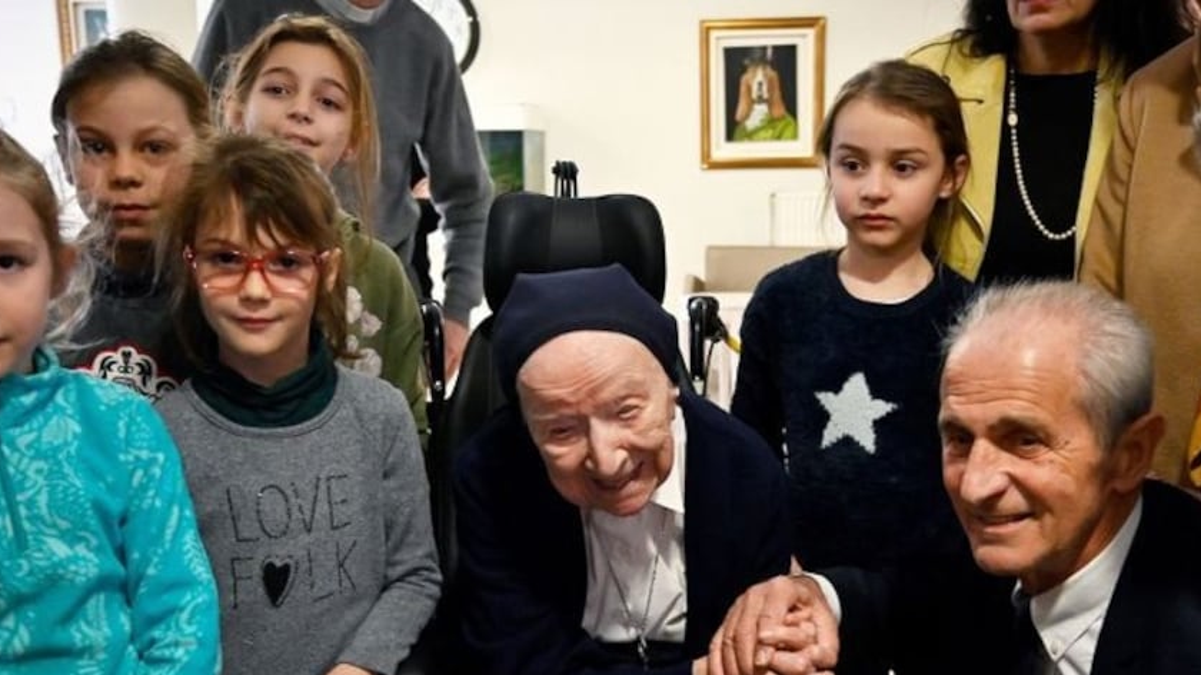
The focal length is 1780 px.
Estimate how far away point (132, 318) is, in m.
1.88
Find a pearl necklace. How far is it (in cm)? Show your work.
Position in the image: (1021, 168)
Endpoints: (1011, 65), (1050, 239)
Apparent span = √((1050 - 1011)² + (239 - 65)²) = 178 px
True span ≈ 21.4 cm
Depth = focal length × true span / apparent span = 1780 × 21.4 / 178 = 214.0 cm
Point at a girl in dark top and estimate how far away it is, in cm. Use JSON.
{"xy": [865, 402], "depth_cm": 210.4}
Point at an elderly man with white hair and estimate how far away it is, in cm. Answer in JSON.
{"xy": [1050, 638], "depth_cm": 162.5}
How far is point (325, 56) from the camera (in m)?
2.19
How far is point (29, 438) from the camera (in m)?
1.62
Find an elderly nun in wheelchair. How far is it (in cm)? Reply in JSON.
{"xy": [605, 652], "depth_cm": 191.4}
